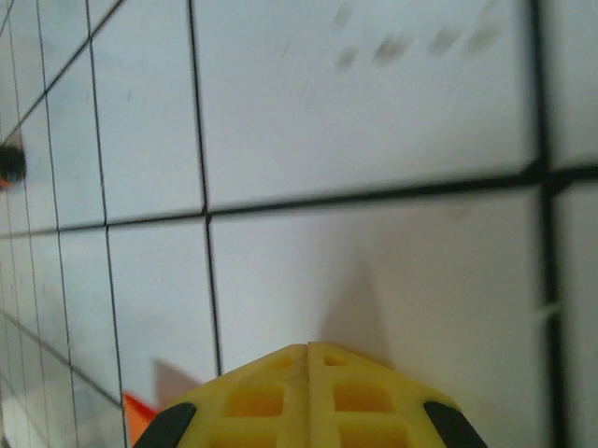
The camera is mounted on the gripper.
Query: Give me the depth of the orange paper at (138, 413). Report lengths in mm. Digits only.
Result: 177
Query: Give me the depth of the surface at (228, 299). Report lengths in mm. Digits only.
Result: 123
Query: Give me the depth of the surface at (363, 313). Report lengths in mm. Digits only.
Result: 86
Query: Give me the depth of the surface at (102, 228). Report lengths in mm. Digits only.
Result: 203
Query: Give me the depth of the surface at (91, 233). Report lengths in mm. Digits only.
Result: 216
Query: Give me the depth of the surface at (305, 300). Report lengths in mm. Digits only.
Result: 99
